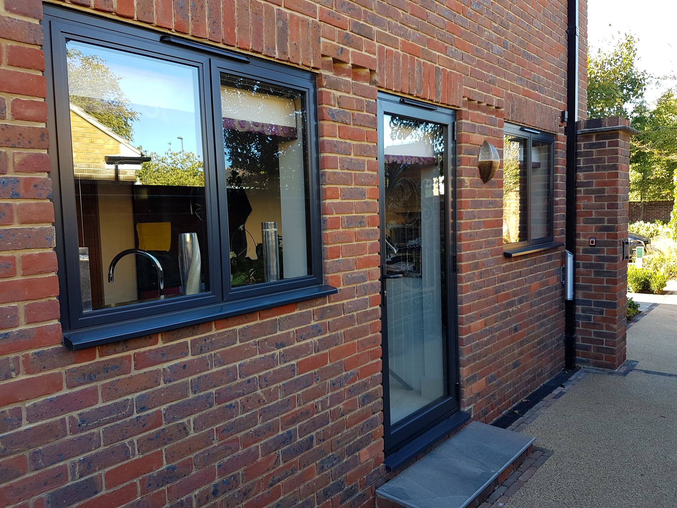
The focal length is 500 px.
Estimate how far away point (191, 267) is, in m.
2.29
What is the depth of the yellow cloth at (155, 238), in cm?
220.5
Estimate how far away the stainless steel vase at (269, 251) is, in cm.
267.6
